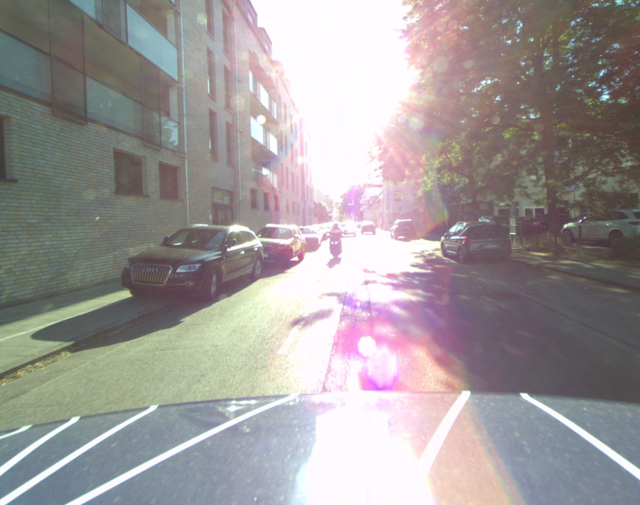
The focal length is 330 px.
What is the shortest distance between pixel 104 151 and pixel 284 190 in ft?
64.1

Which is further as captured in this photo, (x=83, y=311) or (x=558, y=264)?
(x=558, y=264)

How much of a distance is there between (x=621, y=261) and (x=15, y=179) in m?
14.7

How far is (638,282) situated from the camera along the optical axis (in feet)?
20.5

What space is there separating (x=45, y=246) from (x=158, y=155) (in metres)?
4.94

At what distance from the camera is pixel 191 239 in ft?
32.4

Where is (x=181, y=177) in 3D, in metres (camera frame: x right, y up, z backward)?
(-5.16, 2.87, -13.05)

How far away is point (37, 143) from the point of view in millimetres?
7655

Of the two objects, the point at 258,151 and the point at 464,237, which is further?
the point at 258,151

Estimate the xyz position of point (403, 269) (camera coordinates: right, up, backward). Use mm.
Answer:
(2847, -528, -10937)

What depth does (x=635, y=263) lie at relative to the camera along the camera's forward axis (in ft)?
26.8

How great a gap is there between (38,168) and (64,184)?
0.68 metres

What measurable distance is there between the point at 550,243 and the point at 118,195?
1672 centimetres

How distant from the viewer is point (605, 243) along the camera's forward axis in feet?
46.5

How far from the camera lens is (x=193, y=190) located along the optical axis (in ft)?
45.7

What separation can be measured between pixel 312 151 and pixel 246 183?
31.9m

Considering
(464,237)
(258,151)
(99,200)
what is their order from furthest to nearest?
1. (258,151)
2. (464,237)
3. (99,200)

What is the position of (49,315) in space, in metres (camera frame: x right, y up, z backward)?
(-5.20, -1.19, -7.24)

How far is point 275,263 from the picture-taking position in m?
13.0

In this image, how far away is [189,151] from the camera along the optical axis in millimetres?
13540

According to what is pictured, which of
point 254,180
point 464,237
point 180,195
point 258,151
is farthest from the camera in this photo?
point 258,151

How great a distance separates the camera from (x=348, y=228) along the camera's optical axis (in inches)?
1435

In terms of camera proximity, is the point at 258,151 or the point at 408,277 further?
the point at 258,151
